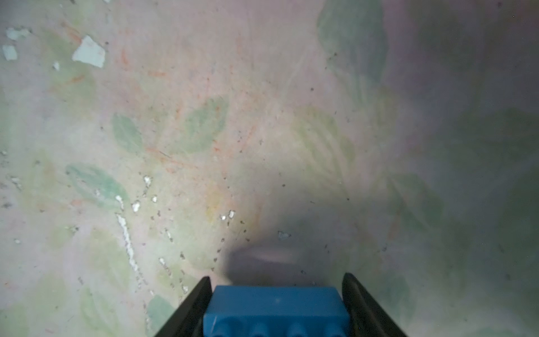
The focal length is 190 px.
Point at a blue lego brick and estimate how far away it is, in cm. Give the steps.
Location: (246, 311)
Opposite edges: (206, 311), (346, 311)
Size in the image = 346 − 206 = 140 px
Actual size ≈ 5.9 cm
Distance from the camera = focal length × actual size / size in the image = 190 × 5.9 / 140 = 8.0 cm
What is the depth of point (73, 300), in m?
0.113
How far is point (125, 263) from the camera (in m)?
0.108
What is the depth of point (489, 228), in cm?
9.6
